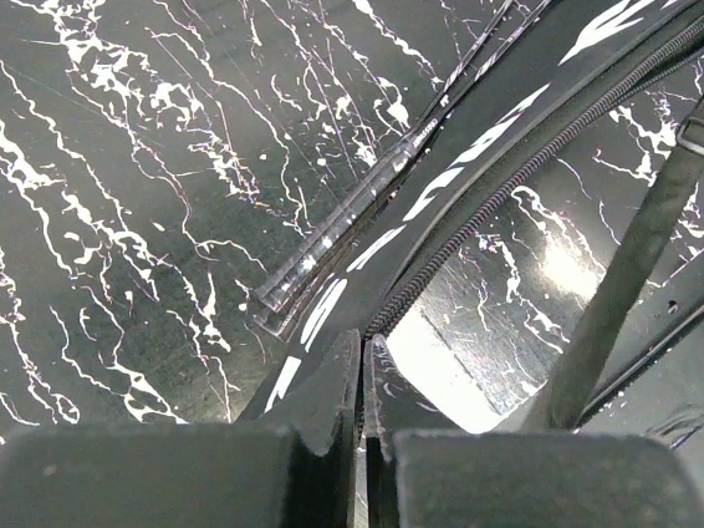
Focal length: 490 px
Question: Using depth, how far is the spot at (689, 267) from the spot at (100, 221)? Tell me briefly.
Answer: Approximately 49.7 centimeters.

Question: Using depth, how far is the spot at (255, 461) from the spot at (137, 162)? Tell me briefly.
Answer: Approximately 41.7 centimeters.

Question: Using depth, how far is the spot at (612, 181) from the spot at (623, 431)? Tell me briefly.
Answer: Approximately 21.0 centimeters.

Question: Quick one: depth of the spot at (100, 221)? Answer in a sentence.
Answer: The camera is 39.8 centimeters from the spot at (100, 221).

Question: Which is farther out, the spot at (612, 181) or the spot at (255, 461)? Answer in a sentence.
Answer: The spot at (612, 181) is deeper.

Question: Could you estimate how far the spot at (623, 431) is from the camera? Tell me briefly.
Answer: 37.8 centimeters.

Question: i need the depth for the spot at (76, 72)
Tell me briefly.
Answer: Roughly 42.0 centimeters.

